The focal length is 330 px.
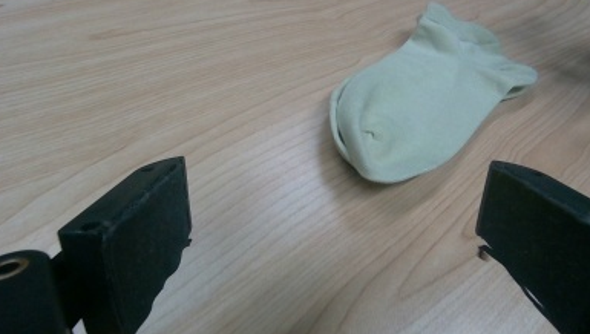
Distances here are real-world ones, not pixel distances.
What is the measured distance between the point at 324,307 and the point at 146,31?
0.205 metres

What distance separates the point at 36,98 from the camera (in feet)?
0.583

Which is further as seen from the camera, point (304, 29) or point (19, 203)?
point (304, 29)

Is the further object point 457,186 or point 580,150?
point 580,150

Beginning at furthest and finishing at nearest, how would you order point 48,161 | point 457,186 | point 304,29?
1. point 304,29
2. point 457,186
3. point 48,161

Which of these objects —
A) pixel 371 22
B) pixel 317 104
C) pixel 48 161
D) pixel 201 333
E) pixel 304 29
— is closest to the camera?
pixel 201 333

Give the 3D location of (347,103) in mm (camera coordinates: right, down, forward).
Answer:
(28, -34, 175)

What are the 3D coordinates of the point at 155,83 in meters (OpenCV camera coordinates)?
(-0.082, -0.049, 0.196)

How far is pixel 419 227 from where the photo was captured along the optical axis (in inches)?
6.41

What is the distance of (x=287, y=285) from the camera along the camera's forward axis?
0.453ft

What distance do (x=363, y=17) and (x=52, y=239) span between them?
0.846 ft

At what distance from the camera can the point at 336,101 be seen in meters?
0.183

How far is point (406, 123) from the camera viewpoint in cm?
19.4

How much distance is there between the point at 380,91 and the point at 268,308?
0.140m

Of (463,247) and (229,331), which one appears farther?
(463,247)

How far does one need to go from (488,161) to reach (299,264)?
0.133 m

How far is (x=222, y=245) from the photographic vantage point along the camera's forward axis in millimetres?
144

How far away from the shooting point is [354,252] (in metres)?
0.151

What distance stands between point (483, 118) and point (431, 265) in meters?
0.105

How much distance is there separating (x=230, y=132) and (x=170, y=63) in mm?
67

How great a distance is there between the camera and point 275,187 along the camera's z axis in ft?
0.542

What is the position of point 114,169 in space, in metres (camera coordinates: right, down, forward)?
(-0.086, 0.001, 0.159)

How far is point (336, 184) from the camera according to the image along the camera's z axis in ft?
0.561
